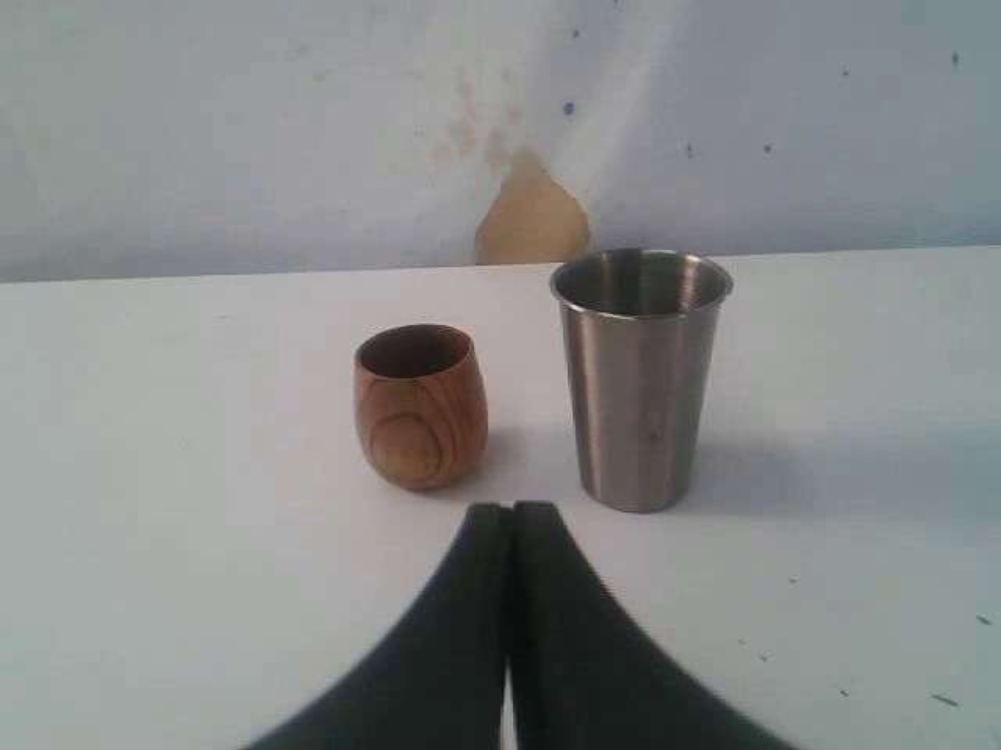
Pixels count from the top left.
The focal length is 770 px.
width across the wooden cup at (418, 408) ... 69 millimeters
viewer distance to the wooden cup at (418, 408) ... 382 millimeters
